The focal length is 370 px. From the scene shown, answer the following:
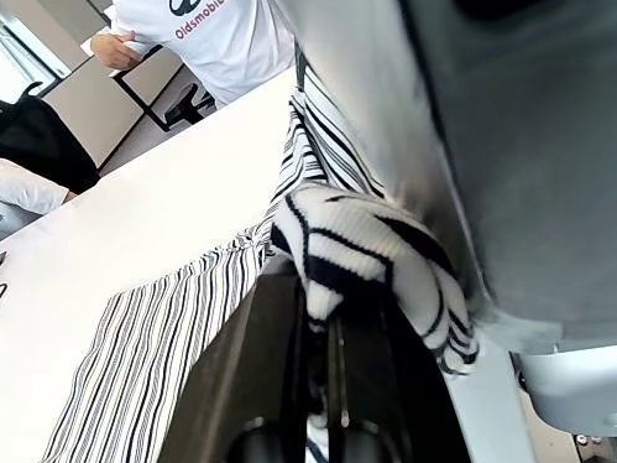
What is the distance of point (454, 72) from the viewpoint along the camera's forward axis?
74mm

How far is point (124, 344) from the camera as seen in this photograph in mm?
375

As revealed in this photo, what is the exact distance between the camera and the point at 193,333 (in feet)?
1.085

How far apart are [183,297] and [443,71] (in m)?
0.351

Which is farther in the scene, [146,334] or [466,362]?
[146,334]

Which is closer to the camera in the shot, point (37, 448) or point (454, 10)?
point (454, 10)

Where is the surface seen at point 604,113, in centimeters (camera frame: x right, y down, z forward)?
(5.9, -2.4, 7.3)

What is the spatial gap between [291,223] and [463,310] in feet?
0.145

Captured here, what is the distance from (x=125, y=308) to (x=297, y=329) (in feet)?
1.360

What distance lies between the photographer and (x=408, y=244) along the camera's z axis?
72 millimetres

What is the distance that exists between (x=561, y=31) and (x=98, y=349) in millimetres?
447

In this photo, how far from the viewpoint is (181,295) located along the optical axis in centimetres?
38.0

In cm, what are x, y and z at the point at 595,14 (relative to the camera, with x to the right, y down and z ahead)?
(5.0, -3.8, 6.4)

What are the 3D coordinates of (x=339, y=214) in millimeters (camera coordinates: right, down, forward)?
(6, -3, 72)

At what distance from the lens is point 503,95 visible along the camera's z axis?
7.4 cm

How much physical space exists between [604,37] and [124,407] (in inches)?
14.45

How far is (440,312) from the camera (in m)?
0.076

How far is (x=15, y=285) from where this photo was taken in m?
0.712

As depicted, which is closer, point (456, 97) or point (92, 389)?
point (456, 97)

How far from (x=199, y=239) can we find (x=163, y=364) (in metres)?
0.159

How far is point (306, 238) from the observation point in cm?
7.1
